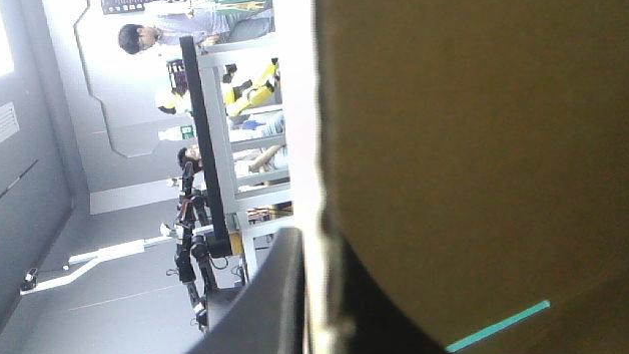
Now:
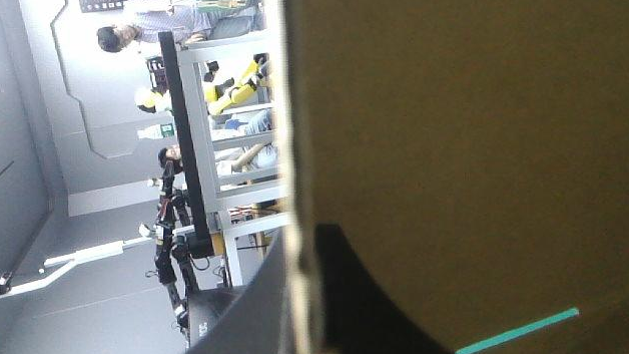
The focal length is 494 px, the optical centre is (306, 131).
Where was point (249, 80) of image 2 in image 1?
[267, 82]
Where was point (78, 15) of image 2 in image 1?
[100, 17]
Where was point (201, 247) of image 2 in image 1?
[220, 246]
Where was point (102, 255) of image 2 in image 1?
[124, 253]
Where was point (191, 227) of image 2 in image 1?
[210, 226]
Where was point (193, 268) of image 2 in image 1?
[212, 267]
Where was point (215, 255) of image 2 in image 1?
[233, 254]
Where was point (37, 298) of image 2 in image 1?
[61, 294]
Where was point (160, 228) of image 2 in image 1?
[180, 227]
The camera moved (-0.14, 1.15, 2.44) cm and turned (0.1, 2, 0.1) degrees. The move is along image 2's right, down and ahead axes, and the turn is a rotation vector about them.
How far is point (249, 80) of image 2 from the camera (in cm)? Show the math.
In image 1: (267, 82)
Lens distortion: small
Without the rotation = (267, 82) rotated by (-0.1, -2, -0.1) degrees = (250, 83)
Shift in y = 83 - 80 = 3 px, too small to triangulate
Depth ~ 346.5 cm
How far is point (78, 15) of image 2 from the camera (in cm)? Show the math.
In image 1: (100, 17)
Lens distortion: small
Without the rotation = (100, 17) rotated by (-0.1, -2, -0.1) degrees = (79, 17)
Shift in y = 17 - 15 = 2 px, too small to triangulate
Depth ~ 510.5 cm
